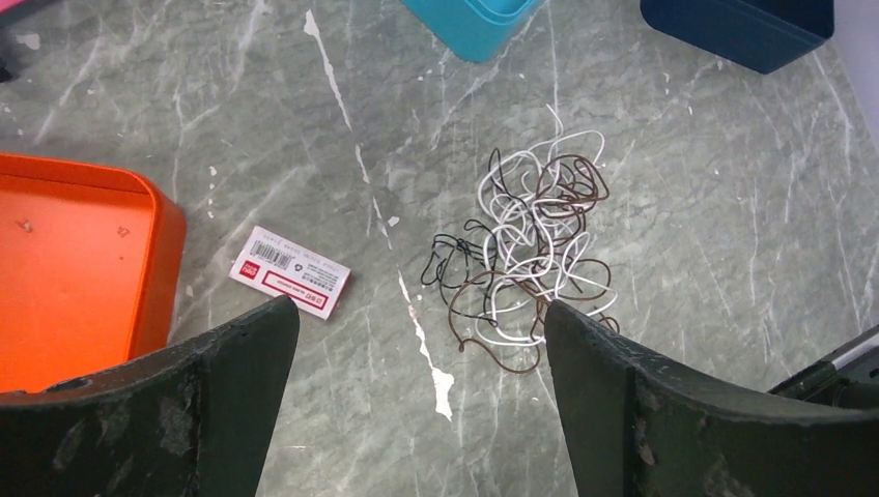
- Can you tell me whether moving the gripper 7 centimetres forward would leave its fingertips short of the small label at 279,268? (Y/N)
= Y
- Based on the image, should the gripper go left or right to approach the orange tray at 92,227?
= left
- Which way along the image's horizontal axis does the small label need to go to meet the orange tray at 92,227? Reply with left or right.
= left
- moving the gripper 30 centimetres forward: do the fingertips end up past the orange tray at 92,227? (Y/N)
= Y
